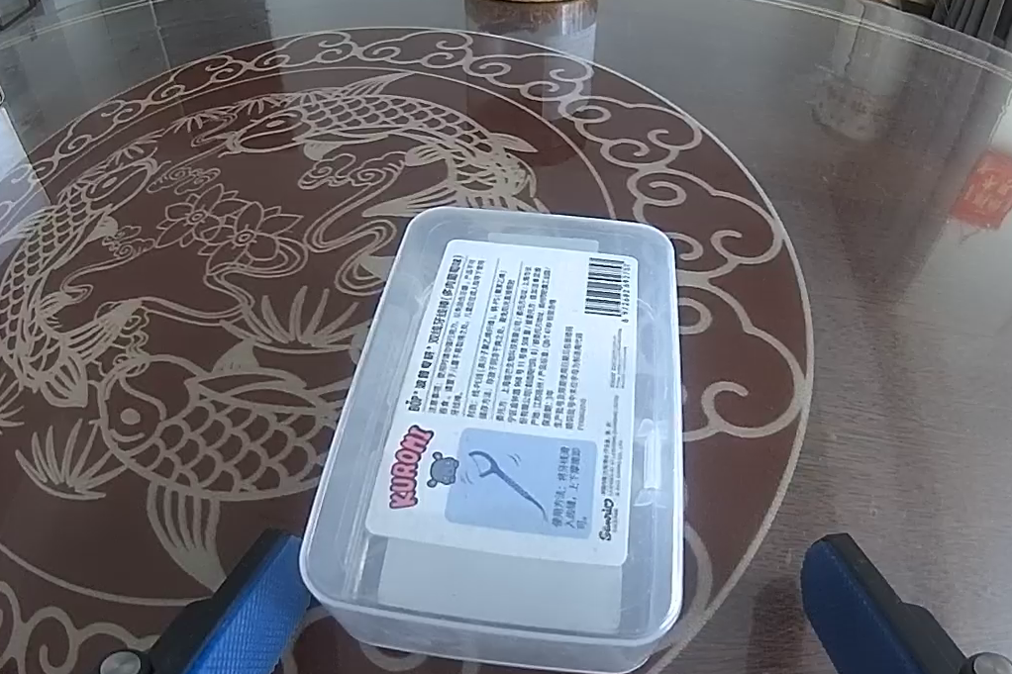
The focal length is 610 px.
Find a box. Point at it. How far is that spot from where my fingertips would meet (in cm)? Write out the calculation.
Where the fingertips would meet: at (556, 534), depth ≈ 12.9 cm
Box: at (500, 496), depth ≈ 9.4 cm
Ahead = object depth − fingertip depth = 9.4 − 12.9 = -3.5 cm
Right of the fingertips ≈ -0.9 cm
Down from the fingertips ≈ -1.6 cm
Total distance = √(ahead² + right² + down²) = √((-3.5)² + (-0.9)² + (-1.6)²) = 4.0 cm
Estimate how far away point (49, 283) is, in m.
0.162
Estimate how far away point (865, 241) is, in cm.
18.4
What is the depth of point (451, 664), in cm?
10.5
